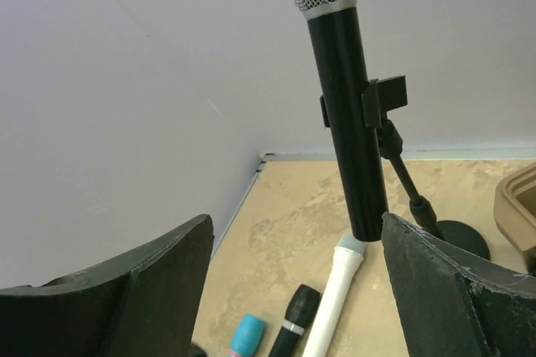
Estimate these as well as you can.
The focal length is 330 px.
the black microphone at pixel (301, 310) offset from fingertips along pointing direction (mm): 118
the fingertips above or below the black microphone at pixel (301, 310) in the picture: above
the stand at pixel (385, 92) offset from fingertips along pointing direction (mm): 158
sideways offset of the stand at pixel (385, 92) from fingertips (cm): right 8
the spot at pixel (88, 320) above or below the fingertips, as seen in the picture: below
